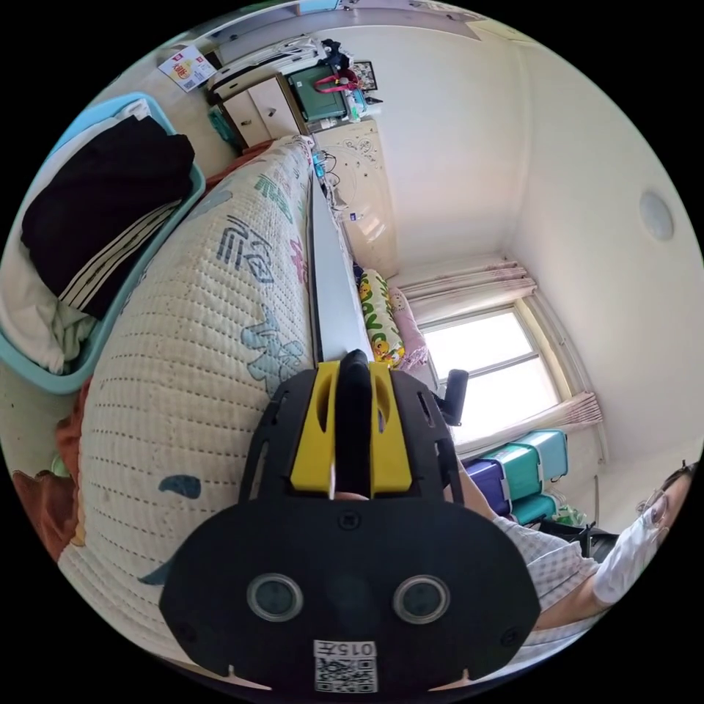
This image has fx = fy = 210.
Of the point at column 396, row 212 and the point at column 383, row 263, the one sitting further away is the point at column 383, row 263.
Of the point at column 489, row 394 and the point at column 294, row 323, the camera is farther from the point at column 489, row 394.
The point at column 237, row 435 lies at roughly 0.1 m from the camera.
